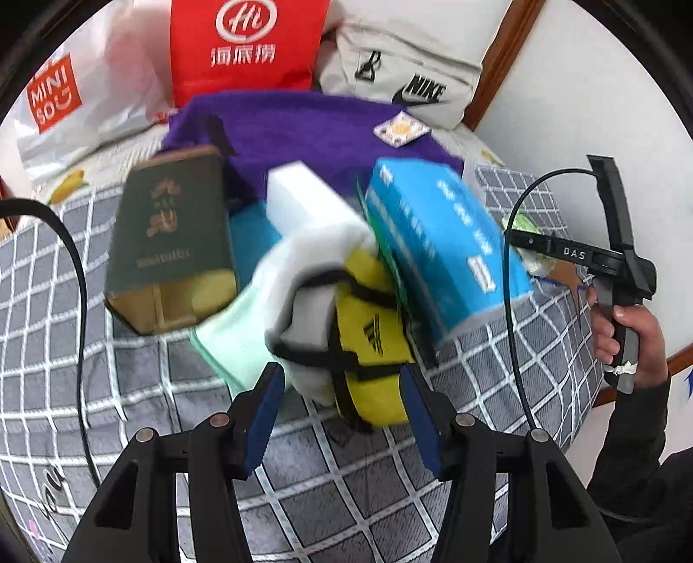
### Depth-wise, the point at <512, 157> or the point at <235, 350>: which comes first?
the point at <235, 350>

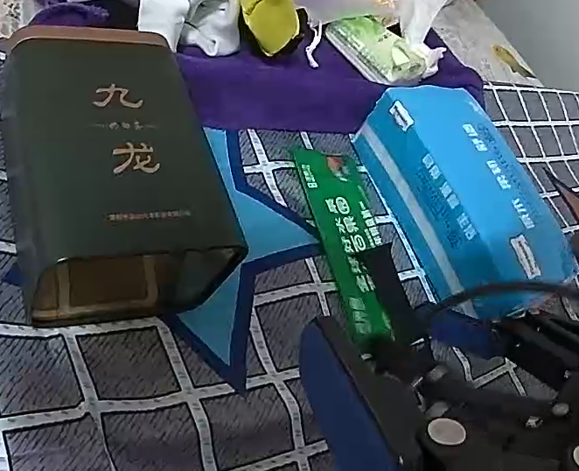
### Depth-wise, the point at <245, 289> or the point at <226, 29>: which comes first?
the point at <245, 289>

